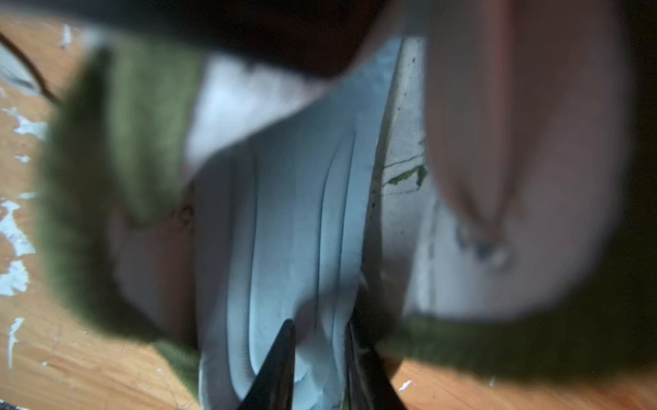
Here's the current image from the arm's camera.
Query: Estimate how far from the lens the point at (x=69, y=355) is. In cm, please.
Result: The depth is 15.8 centimeters.
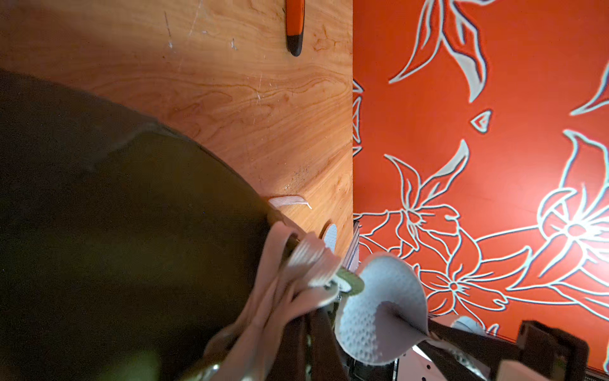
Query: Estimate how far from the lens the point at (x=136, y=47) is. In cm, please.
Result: The depth is 11.1 centimeters.
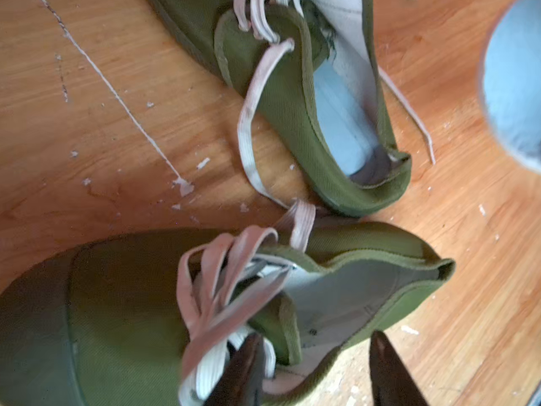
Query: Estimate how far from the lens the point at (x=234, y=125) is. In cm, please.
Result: The depth is 22.8 centimeters.
